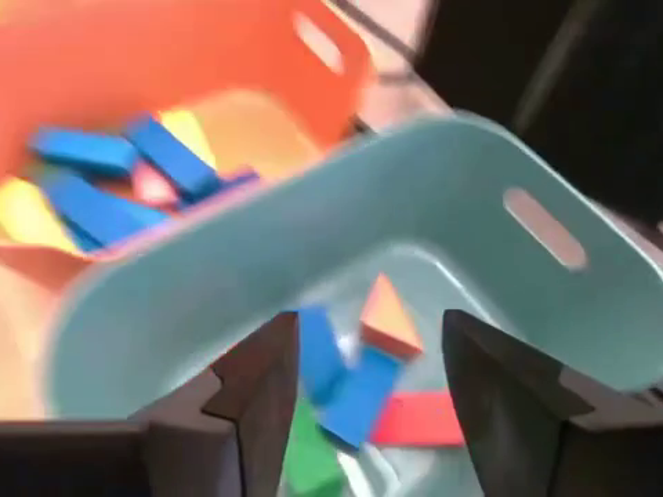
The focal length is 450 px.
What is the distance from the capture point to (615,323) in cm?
24.7

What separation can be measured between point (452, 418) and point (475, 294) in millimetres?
97

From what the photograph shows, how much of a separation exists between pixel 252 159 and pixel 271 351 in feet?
1.073

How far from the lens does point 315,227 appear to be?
27.8cm

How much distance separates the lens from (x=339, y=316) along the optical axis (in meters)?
0.321

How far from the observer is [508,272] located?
309 millimetres

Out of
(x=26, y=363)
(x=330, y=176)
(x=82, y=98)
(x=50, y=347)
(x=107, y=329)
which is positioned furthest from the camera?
(x=82, y=98)

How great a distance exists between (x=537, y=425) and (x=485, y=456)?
22mm

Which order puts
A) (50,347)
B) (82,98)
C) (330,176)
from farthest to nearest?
(82,98) > (330,176) > (50,347)

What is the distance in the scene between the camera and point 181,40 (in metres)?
0.366

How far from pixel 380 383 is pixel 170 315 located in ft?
0.437

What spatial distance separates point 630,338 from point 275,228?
20.0cm

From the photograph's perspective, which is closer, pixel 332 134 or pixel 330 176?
pixel 330 176

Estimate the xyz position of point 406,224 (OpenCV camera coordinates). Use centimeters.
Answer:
(5.6, -1.8, 33.5)

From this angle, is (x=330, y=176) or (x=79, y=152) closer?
(x=330, y=176)

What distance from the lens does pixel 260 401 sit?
0.232ft

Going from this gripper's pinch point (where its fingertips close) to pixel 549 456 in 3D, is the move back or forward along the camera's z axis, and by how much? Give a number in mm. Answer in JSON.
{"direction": "back", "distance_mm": 46}

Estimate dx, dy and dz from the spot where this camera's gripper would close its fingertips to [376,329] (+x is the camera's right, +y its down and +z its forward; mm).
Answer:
(19, 33, 181)

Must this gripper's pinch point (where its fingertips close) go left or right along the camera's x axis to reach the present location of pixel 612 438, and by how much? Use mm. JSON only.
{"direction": "right", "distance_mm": 22}

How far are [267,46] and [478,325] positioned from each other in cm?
36.1

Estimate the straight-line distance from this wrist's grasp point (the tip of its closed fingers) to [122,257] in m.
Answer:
0.143

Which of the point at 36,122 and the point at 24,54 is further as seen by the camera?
the point at 36,122

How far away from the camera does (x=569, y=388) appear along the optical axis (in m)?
0.067

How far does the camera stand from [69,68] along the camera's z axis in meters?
0.332

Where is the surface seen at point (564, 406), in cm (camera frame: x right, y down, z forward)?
(3.2, 2.2, 6.2)

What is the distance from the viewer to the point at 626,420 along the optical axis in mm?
58

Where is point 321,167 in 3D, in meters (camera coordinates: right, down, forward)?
(-0.006, -0.043, 0.242)
